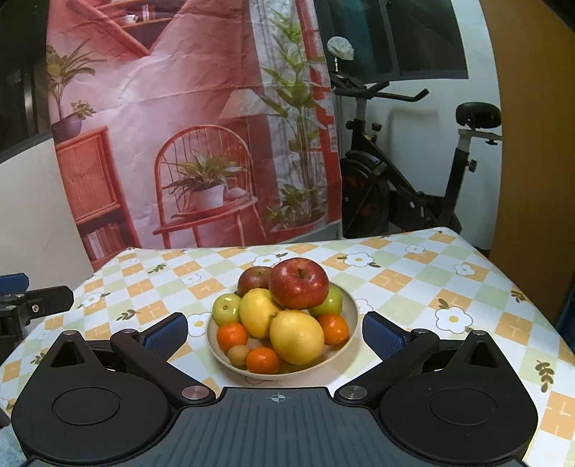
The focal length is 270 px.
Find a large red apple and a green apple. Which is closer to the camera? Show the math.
Large red apple: pixel (298, 281), depth ≈ 28.4 cm
Green apple: pixel (332, 304), depth ≈ 32.0 cm
Compare the depths: 28.4 < 32.0
Closer: large red apple
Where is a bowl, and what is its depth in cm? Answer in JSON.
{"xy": [350, 313], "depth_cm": 32.8}
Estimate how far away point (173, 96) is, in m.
0.810
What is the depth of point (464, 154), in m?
0.831
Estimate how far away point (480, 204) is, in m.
1.055
